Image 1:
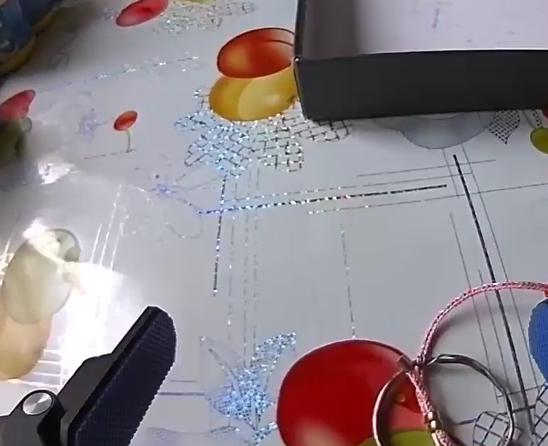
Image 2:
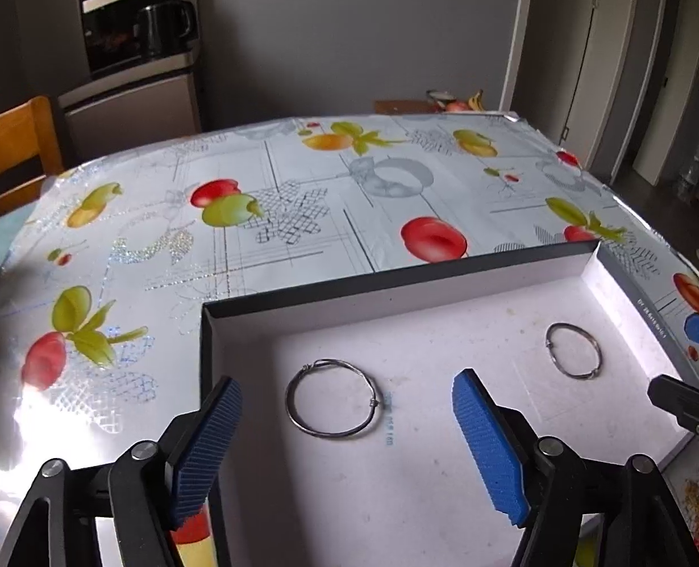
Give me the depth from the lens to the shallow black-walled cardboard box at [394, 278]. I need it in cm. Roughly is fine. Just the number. 20
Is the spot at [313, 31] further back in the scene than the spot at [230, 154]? yes
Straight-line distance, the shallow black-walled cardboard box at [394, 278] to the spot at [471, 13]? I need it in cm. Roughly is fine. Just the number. 145
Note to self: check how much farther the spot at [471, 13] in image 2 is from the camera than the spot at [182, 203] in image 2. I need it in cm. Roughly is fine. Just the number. 72
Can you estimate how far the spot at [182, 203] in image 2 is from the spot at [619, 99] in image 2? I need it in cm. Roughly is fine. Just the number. 243
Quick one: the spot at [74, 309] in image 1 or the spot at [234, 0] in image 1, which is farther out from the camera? spot at [234, 0] in image 1
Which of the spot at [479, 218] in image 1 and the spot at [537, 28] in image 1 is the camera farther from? spot at [537, 28] in image 1
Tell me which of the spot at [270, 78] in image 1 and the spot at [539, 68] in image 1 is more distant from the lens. spot at [270, 78] in image 1
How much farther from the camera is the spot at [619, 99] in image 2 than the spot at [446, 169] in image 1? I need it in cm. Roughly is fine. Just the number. 127
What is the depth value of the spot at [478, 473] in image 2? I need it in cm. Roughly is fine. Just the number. 15
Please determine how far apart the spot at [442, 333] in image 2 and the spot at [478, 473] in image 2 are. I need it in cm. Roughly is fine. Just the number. 9
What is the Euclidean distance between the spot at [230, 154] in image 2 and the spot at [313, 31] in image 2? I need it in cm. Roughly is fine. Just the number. 96
